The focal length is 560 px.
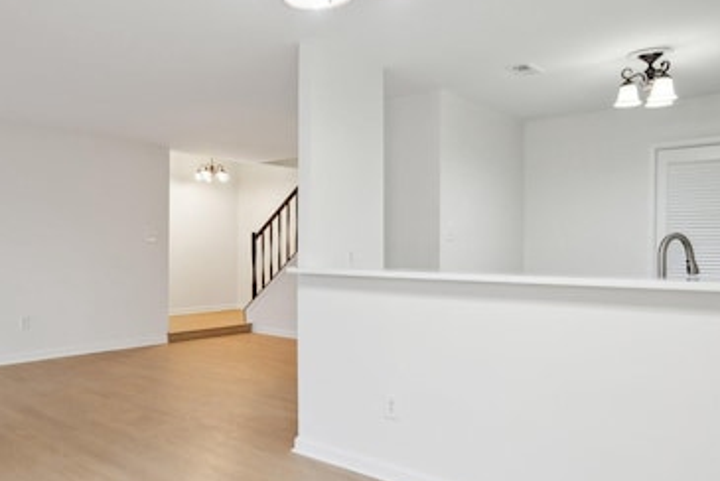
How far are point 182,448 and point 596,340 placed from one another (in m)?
2.31

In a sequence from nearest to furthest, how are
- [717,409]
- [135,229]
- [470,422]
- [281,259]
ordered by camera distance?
[717,409], [470,422], [135,229], [281,259]

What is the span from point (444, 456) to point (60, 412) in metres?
2.76

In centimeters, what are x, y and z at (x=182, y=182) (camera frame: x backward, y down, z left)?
(-905, -98, 300)

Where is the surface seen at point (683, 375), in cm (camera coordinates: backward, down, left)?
(-237, 52, -118)

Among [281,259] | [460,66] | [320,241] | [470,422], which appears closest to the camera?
[470,422]

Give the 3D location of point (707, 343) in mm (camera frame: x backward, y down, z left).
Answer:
(-2332, 388, -1234)

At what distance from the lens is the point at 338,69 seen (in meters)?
3.62

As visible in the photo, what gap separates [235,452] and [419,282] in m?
1.49

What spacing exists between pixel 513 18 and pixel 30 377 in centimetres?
482

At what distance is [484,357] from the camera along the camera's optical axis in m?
2.78

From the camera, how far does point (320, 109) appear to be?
11.3ft

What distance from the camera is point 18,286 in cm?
534

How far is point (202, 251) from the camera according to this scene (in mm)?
9322

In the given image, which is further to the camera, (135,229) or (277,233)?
(277,233)

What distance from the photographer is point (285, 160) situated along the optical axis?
8082 millimetres

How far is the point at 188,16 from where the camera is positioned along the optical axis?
2.97m

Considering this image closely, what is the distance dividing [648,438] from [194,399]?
3.14 metres

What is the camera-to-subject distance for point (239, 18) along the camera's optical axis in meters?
3.04

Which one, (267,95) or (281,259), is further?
(281,259)

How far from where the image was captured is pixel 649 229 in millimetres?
5536

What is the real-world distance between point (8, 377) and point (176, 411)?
79.6 inches
